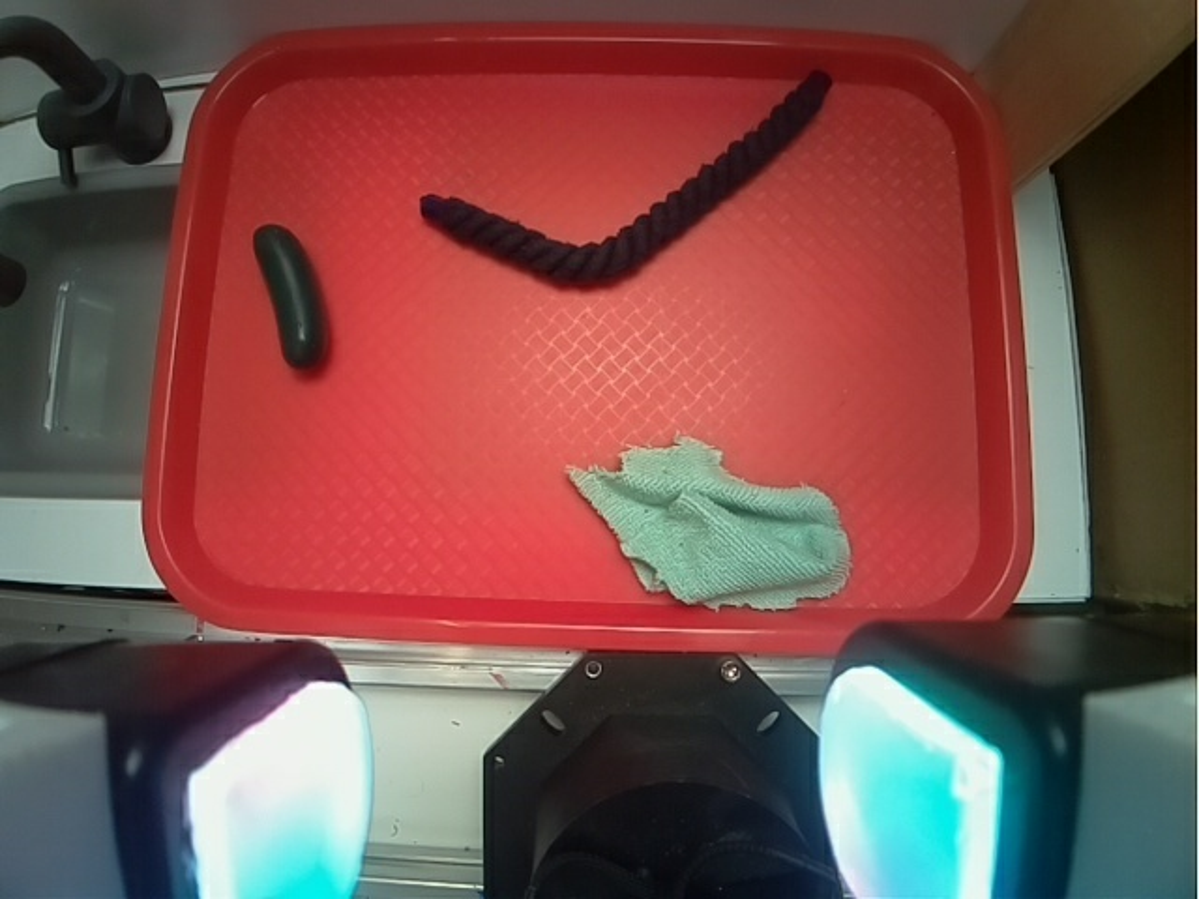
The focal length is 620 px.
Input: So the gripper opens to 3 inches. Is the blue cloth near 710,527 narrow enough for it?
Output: Yep.
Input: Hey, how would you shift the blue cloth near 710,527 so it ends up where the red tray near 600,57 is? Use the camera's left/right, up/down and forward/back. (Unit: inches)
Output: 1.7 inches left, 8.8 inches up and 1.3 inches forward.
